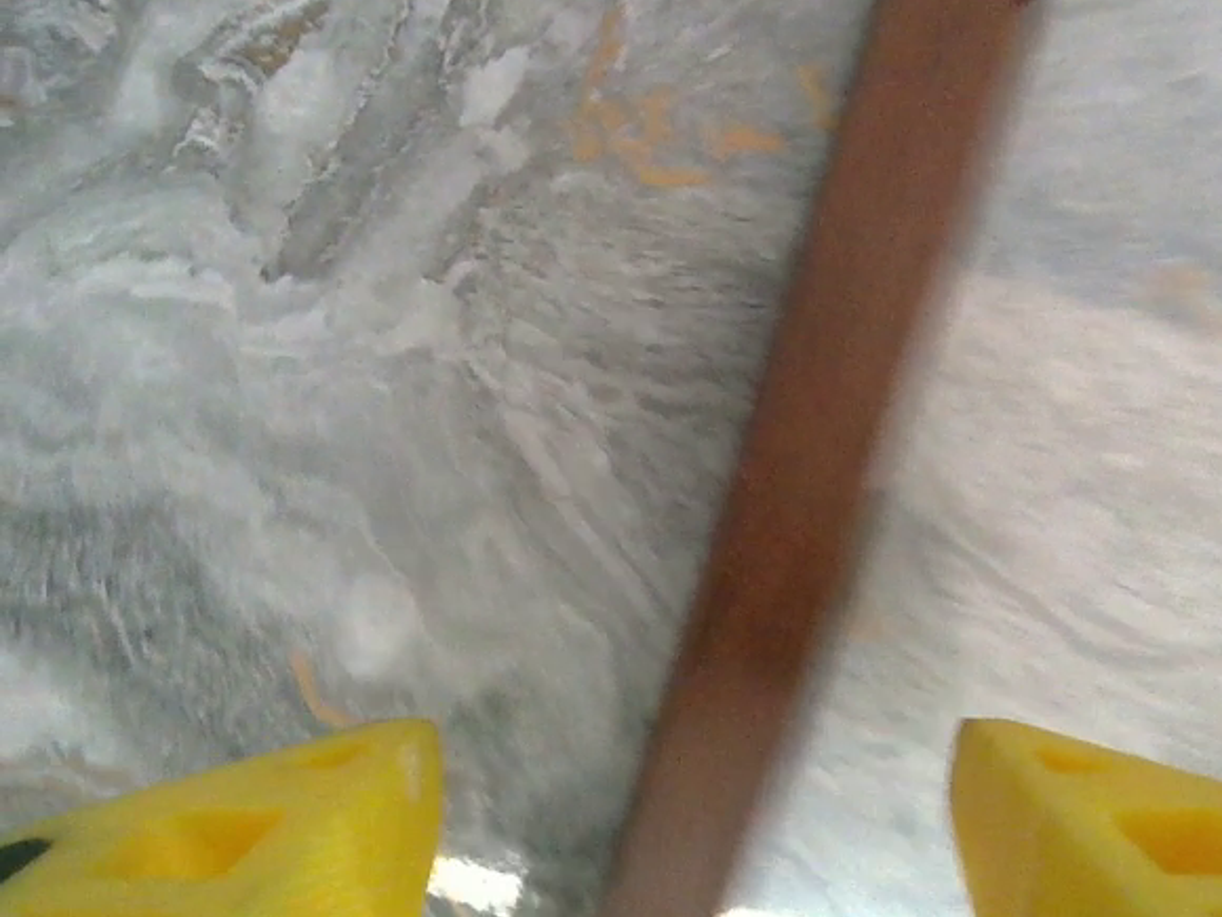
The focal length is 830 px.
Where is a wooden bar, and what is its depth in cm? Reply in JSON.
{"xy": [938, 57], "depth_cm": 10.4}
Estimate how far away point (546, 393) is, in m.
0.112
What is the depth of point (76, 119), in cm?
10.8
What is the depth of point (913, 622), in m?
0.116
